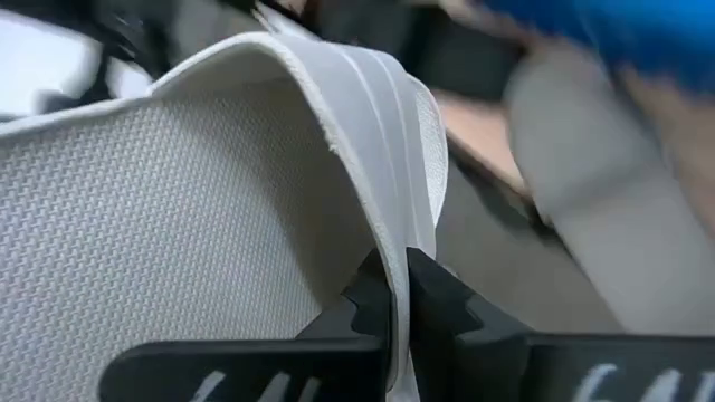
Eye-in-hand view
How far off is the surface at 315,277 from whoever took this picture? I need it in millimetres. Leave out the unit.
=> 144
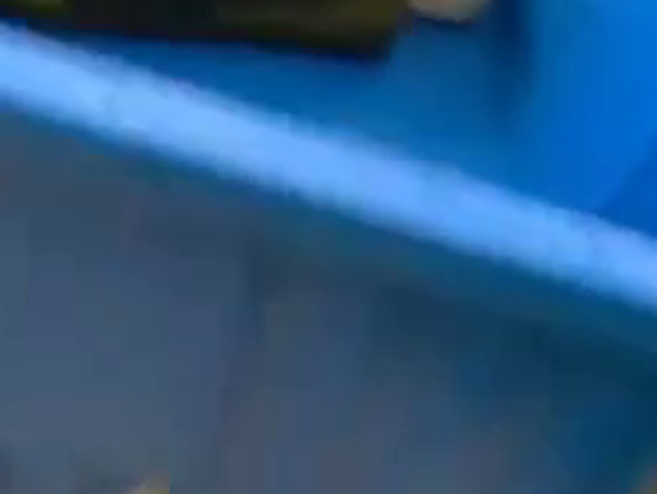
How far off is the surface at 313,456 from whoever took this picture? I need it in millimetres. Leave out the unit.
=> 255
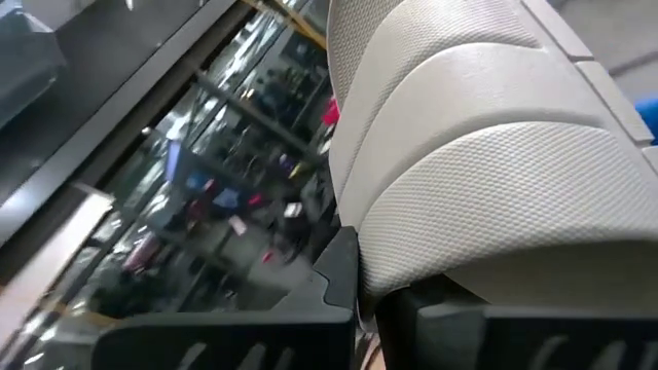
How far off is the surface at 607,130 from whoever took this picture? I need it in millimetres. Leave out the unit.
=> 82
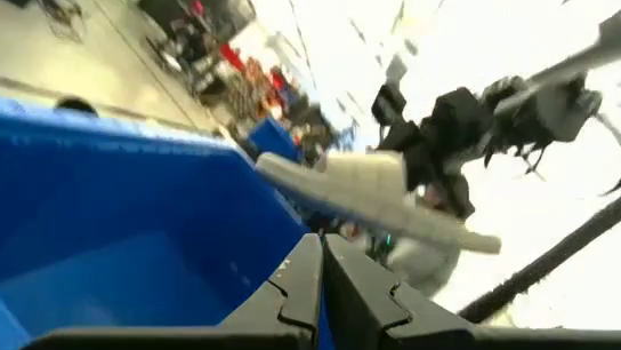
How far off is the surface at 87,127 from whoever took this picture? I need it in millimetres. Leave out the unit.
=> 259
